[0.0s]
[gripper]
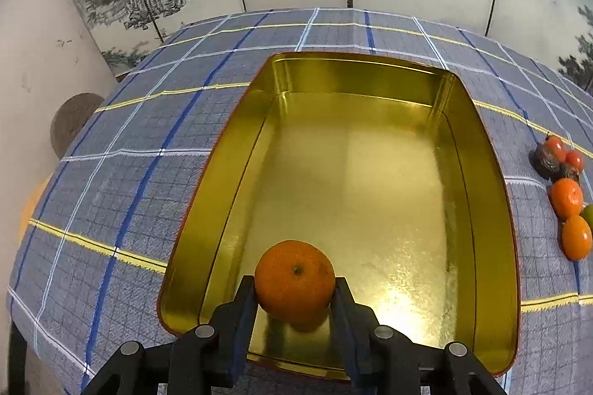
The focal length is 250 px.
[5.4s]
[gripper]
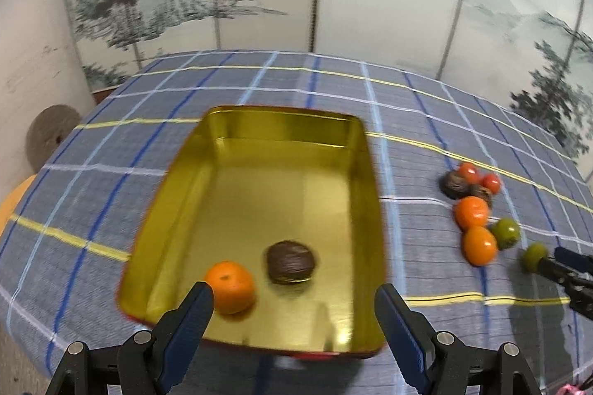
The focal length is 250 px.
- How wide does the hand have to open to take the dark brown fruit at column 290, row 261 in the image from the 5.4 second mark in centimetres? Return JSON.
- {"estimate_cm": 3.7}
